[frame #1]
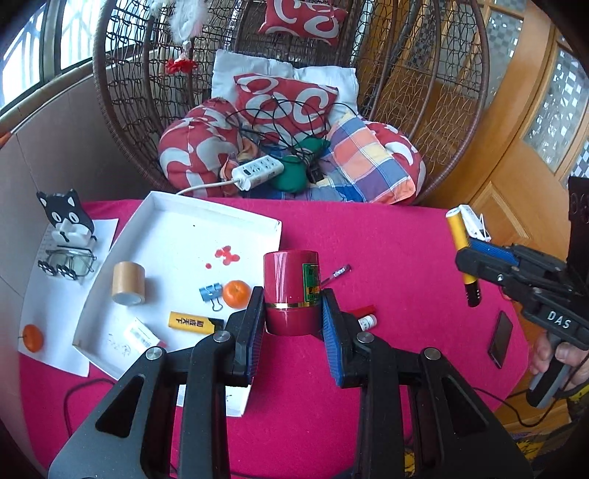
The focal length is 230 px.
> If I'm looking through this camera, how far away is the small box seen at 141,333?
It's 0.221 meters away.
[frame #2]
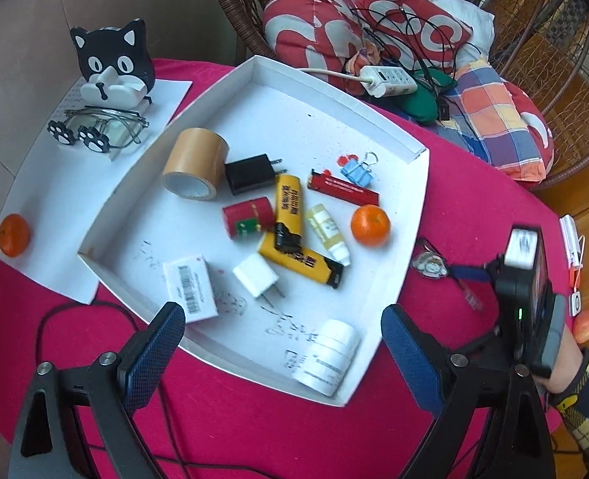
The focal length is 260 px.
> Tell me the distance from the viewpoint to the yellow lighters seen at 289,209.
Close to 0.225 meters.
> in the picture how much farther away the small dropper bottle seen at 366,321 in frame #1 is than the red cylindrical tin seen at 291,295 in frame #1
0.220 meters more distance.
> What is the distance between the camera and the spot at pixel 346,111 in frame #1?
Roughly 0.735 meters.
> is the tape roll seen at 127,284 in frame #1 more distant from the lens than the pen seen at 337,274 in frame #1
no
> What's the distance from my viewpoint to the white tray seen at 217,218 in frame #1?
0.386 meters, roughly.
